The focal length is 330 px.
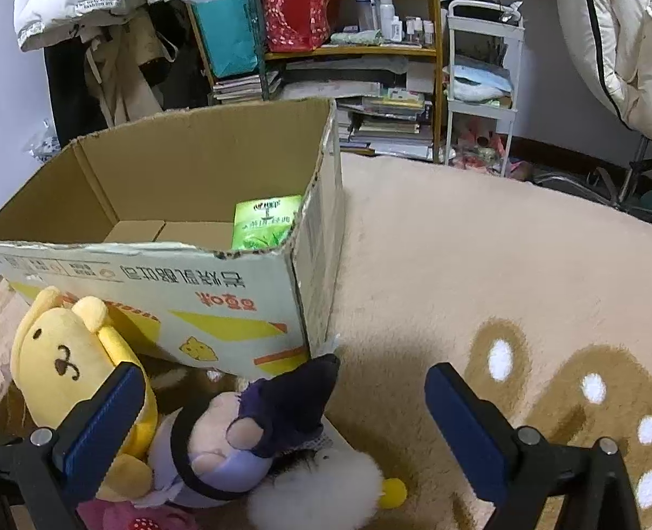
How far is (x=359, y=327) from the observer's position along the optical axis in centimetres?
21.4

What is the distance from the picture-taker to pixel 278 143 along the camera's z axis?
225 mm

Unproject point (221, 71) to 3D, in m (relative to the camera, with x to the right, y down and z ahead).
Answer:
(-0.288, -0.570, 0.823)

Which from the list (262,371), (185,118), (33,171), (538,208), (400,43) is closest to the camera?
(262,371)

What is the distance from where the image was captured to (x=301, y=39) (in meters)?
0.755

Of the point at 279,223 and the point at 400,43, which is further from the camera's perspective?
the point at 400,43

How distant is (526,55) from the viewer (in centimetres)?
81.1

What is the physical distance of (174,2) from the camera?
2.536 feet

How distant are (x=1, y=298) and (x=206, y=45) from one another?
2.737 ft

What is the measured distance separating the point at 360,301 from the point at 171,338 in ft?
0.413

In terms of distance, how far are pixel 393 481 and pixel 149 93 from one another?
111.0 centimetres

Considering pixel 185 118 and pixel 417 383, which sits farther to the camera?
pixel 185 118

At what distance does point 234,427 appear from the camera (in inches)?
4.08

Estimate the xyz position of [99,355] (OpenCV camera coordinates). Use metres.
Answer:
(-0.102, 0.042, 0.122)

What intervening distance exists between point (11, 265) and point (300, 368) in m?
0.195

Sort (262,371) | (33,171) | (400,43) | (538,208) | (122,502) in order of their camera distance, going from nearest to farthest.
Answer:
(122,502) < (262,371) < (538,208) < (400,43) < (33,171)

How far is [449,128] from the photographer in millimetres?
836

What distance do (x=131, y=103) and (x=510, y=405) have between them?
1.149m

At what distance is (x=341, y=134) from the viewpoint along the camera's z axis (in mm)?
966

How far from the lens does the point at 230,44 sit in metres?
0.746

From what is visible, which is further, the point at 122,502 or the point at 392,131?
the point at 392,131

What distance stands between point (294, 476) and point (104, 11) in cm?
96.6

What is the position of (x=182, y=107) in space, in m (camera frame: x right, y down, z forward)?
(-0.481, -0.549, 0.980)
